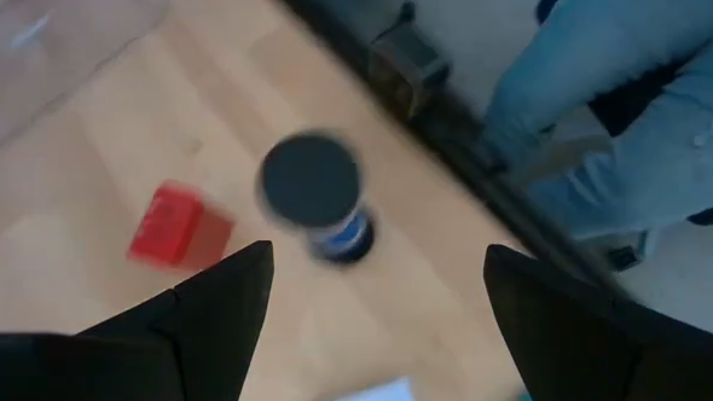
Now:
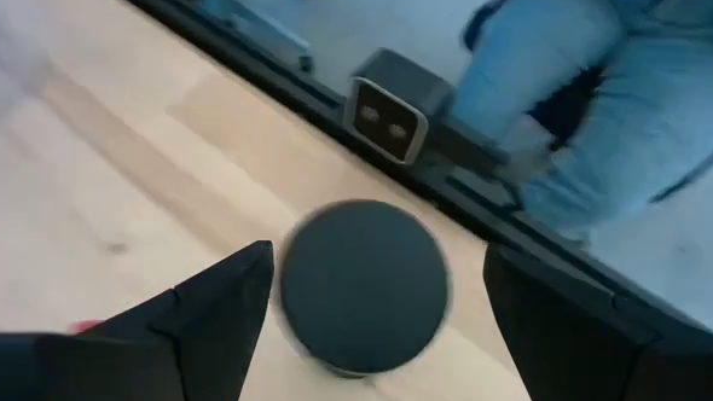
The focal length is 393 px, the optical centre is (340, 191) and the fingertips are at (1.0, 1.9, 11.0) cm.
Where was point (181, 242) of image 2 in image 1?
[235, 151]
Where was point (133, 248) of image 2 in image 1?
[204, 151]
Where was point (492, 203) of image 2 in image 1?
[480, 163]
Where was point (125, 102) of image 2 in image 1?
[215, 41]
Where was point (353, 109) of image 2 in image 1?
[374, 69]
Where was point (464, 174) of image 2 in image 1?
[461, 137]
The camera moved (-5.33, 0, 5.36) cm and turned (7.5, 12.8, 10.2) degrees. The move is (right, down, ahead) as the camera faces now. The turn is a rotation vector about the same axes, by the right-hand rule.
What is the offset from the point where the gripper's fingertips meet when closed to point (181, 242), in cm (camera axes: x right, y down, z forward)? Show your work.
Same point in image 1: (235, 151)
Lens distortion: small
With the camera's turn undone = (235, 151) rotated by (-7.5, -12.8, -10.2) degrees = (132, 231)
Parallax in x = 132 - 181 = -49 px
Pixels from centre = 132 - 340 = -208 px
Depth = (focal length × move right - pixels from centre × move ahead) / parallax = (393 × (-5.33) - (-208) × 5.36) / (-49) = (-2094.69 - (-1114.88)) / (-49) = -979.81 / (-49) = 20.0 cm
Right of the camera = (x - centre x) × depth / focal length = (181 - 340) × 20.0 / 393 = -8.1 cm
Down from the camera = (y - centre y) × depth / focal length = (242 - 191) × 20.0 / 393 = 2.6 cm
Offset = (right, down, depth) - fingertips = (-8.1, 2.6, 20.0) - (1.0, 1.9, 11.0) = (-9.1, 0.7, 9.0) cm
Is that point where the fingertips would close? no
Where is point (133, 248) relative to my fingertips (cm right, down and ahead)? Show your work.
Same point in image 1: (204, 151)
Lens distortion: small
With the camera's turn undone = (204, 151) rotated by (-7.5, -12.8, -10.2) degrees = (95, 237)
Parallax in x = 95 - 133 = -38 px
Pixels from centre = 95 - 340 = -245 px
Depth = (focal length × move right - pixels from centre × move ahead) / parallax = (393 × (-5.33) - (-245) × 5.36) / (-38) = (-2094.69 - (-1313.2)) / (-38) = -781.49 / (-38) = 20.6 cm
Right of the camera = (x - centre x) × depth / focal length = (133 - 340) × 20.6 / 393 = -10.9 cm
Down from the camera = (y - centre y) × depth / focal length = (248 - 191) × 20.6 / 393 = 3.0 cm
Offset = (right, down, depth) - fingertips = (-10.9, 3.0, 20.6) - (1.0, 1.9, 11.0) = (-11.9, 1.1, 9.6) cm
Is that point where the fingertips would close? no
